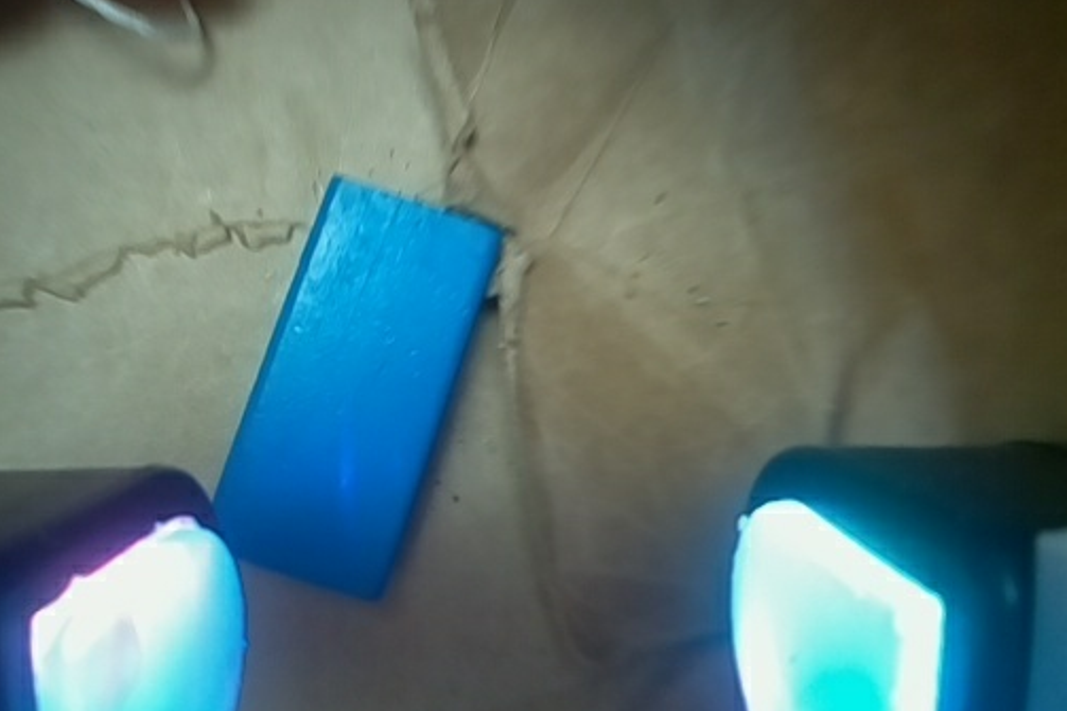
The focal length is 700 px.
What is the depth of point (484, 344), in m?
0.12
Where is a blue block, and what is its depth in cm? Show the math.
Pixel: (342, 419)
Edge pixels: (290, 573), (416, 201)
Span in the image = sqrt((416 - 290)^2 + (573 - 201)^2) = 393 px
True span: about 6.0 cm
Depth = focal length * true span / span in the image = 700 * 6.0 / 393 = 10.7 cm
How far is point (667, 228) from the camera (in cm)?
12.9
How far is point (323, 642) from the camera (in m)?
0.11
